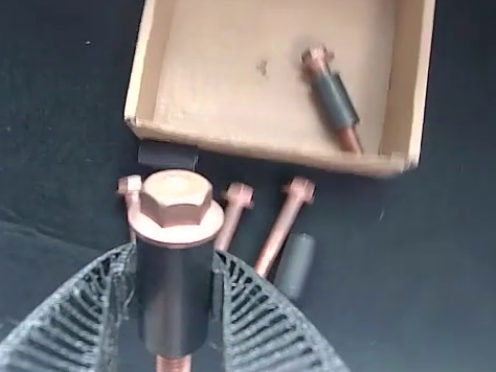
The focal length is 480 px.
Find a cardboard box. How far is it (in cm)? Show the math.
Location: (156, 64)
Endpoints: (139, 30), (429, 60)
Apparent span = sqrt((429 - 139)**2 + (60 - 30)**2) = 292 px
Real span ~ 16.1 cm
Distance = focal length * real span / apparent span = 480 * 16.1 / 292 = 26.5 cm
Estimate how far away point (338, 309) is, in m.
0.279
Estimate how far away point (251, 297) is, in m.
0.108
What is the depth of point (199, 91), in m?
0.307
